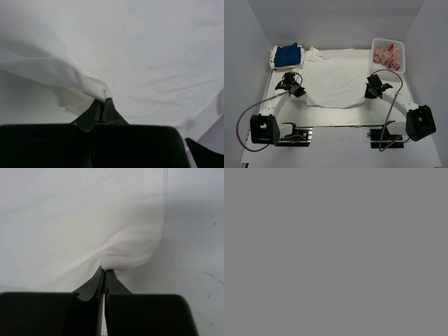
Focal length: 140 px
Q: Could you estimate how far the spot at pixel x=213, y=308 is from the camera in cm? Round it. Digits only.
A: 20
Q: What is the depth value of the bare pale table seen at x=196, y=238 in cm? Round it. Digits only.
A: 16
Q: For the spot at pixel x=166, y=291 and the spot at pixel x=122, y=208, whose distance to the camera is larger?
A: spot at pixel x=166, y=291
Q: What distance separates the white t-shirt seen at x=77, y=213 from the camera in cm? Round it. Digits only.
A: 18
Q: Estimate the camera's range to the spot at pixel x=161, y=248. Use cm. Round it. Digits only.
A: 18
